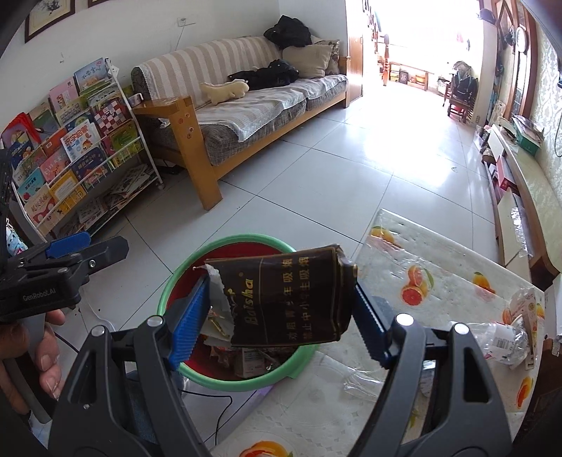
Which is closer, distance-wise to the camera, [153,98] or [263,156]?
[153,98]

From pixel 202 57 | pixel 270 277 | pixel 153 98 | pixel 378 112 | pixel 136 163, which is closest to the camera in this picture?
pixel 270 277

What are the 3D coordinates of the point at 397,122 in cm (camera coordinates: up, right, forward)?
(97.8, 118.4, 177.7)

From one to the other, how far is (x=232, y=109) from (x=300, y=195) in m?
0.63

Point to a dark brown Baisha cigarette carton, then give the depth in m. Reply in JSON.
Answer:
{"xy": [284, 299], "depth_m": 0.091}

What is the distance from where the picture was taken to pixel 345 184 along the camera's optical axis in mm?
1165

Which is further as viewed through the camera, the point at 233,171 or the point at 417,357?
the point at 233,171

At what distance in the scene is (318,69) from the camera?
5.180ft

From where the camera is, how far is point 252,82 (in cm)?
137.7

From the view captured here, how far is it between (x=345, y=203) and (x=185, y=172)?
3.560 feet

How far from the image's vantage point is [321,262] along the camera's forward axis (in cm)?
9.2

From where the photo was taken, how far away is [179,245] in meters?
0.96

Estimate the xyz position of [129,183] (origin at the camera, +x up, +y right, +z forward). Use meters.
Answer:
(0.249, -1.005, 1.185)

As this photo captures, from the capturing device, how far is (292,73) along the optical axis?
142.2 cm

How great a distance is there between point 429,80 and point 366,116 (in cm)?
310.1

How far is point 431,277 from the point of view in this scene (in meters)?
0.30

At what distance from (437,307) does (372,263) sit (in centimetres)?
14.1

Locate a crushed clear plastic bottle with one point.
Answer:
(506, 343)

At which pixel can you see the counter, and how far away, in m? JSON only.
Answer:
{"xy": [438, 253], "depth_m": 0.324}

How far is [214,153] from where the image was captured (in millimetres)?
958
